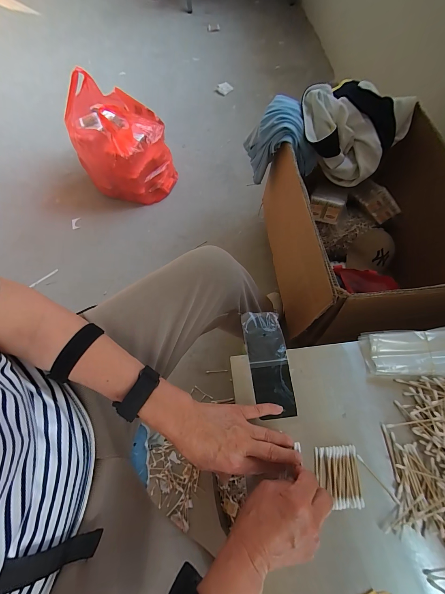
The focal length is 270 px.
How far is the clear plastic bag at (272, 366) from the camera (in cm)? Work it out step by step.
Edges: (259, 312), (279, 418)
True size ≈ 17.8 cm
Apparent size = √((279 - 259)² + (418 - 312)²) = 108 px
Distance = focal length · true size / apparent size = 270 · 17.8 / 108 = 44.5 cm
